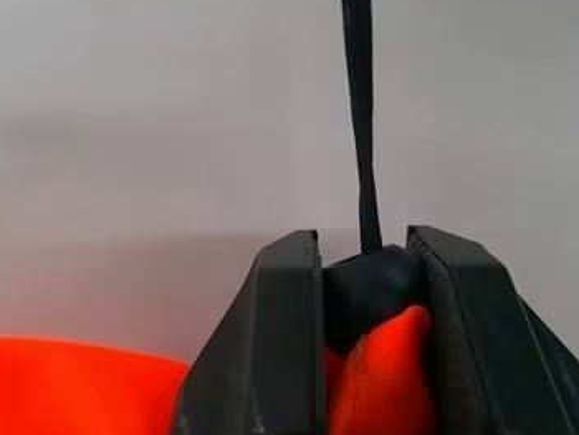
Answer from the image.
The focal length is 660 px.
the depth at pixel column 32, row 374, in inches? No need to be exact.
4 inches.
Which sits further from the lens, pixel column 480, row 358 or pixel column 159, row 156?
Pixel column 159, row 156.
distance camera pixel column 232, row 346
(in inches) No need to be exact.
3 inches.
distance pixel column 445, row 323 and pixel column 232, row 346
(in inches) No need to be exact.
1 inch.
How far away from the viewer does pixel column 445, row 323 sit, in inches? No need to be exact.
3 inches.
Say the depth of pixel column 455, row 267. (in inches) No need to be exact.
3 inches.
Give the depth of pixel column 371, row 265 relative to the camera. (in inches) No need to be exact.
3 inches.
